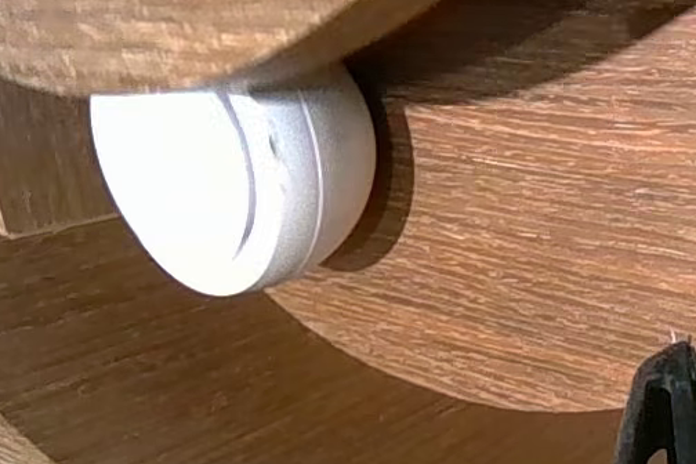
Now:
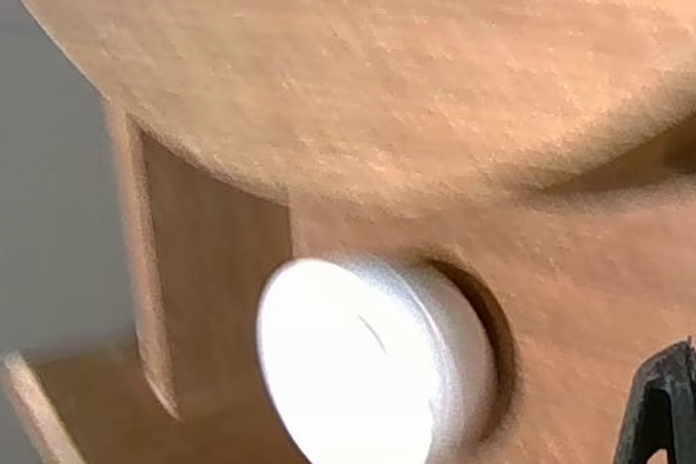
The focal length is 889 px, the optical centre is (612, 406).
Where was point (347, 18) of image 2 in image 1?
out of view
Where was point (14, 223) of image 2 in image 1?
out of view
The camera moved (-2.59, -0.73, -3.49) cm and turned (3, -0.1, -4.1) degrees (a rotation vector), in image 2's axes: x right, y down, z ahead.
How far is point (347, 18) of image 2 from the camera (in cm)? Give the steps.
Match in image 1: out of view, so can't triangulate
Estimated depth ~ 18.0 cm
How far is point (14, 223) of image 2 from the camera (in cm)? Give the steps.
Match in image 1: out of view, so can't triangulate
Estimated depth ~ 74.6 cm
